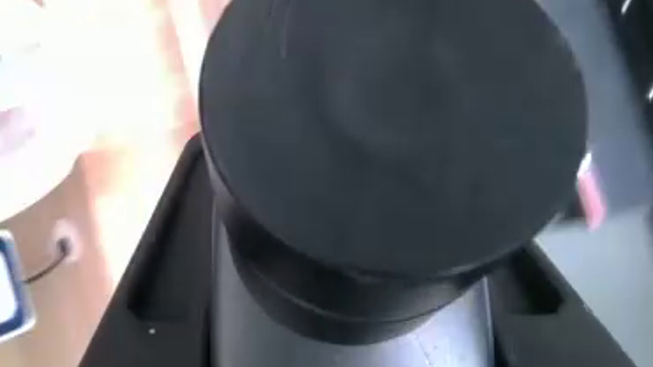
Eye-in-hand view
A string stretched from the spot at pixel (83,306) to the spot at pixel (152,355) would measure 681 millimetres.
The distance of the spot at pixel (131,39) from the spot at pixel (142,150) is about 150 millimetres.
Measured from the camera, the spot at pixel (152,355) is 74 millimetres away.
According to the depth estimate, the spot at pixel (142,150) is 733 millimetres from the camera.
